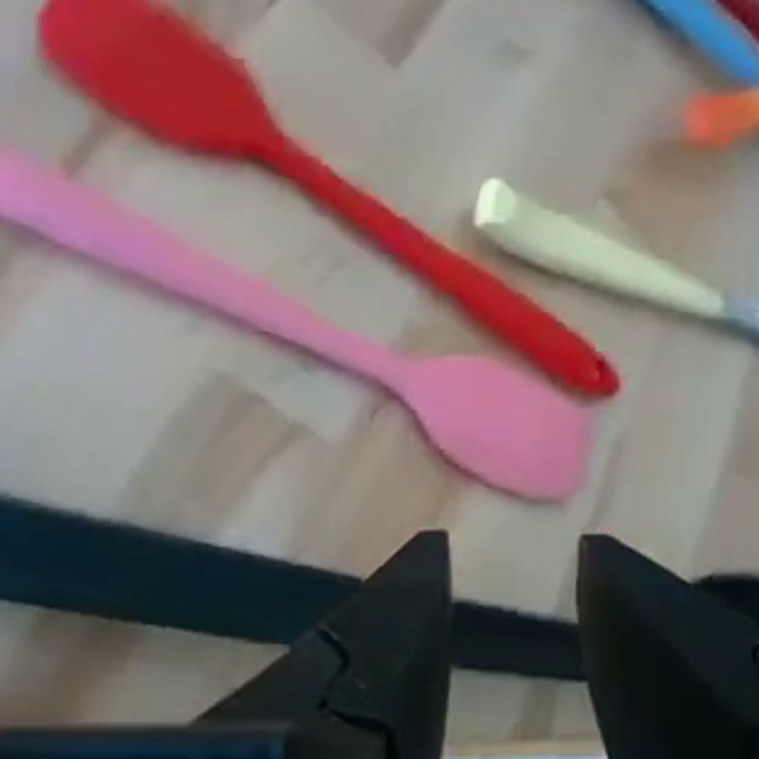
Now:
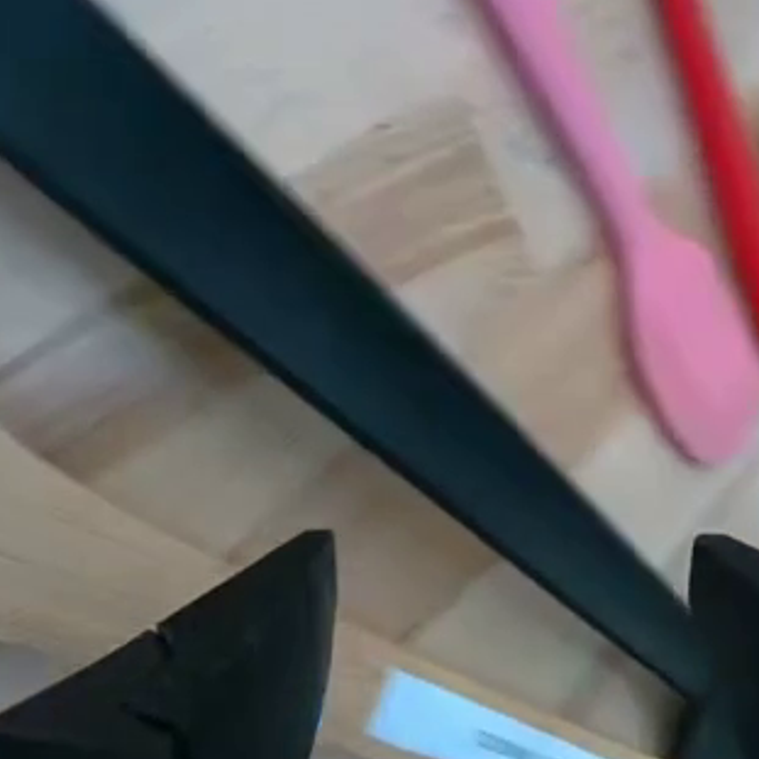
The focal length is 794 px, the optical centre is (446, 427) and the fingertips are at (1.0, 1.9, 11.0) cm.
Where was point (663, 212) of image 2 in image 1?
[419, 349]
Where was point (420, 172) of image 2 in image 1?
[214, 431]
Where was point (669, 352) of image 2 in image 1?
[470, 444]
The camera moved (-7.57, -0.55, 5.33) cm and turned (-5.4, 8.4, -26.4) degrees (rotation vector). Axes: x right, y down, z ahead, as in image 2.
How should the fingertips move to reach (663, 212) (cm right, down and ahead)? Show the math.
Match in image 1: (419, 349)
Lens distortion: small
Without the rotation = (419, 349) rotated by (5.4, -8.4, 26.4) degrees = (360, 243)
Disparity in x = 360 - 663 = -303 px
Pixels from centre = 360 - 446 = -86 px
Depth = (focal length · move right - pixels from centre · move ahead) / disparity = (794 · (-7.57) - (-86) · 5.33) / (-303) = (-6010.58 - (-458.38)) / (-303) = -5552.2 / (-303) = 18.3 cm
Right of the camera = (x - centre x) · depth / focal length = (663 - 446) · 18.3 / 794 = 5.0 cm
Down from the camera = (y - centre y) · depth / focal length = (212 - 427) · 18.3 / 794 = -5.0 cm
Offset = (right, down, depth) - fingertips = (5.0, -5.0, 18.3) - (1.0, 1.9, 11.0) = (4.0, -6.9, 7.3) cm
Between the fingers? no
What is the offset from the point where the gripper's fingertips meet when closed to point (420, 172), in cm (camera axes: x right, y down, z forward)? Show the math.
Match in image 1: (214, 431)
Lens distortion: small
Without the rotation = (214, 431) rotated by (5.4, -8.4, 26.4) degrees = (124, 218)
Disparity in x = 124 - 420 = -296 px
Pixels from centre = 124 - 446 = -322 px
Depth = (focal length · move right - pixels from centre · move ahead) / disparity = (794 · (-7.57) - (-322) · 5.33) / (-296) = (-6010.58 - (-1716.26)) / (-296) = -4294.32 / (-296) = 14.5 cm
Right of the camera = (x - centre x) · depth / focal length = (420 - 446) · 14.5 / 794 = -0.5 cm
Down from the camera = (y - centre y) · depth / focal length = (172 - 427) · 14.5 / 794 = -4.7 cm
Offset = (right, down, depth) - fingertips = (-0.5, -4.7, 14.5) - (1.0, 1.9, 11.0) = (-1.5, -6.6, 3.5) cm
Between the fingers? no
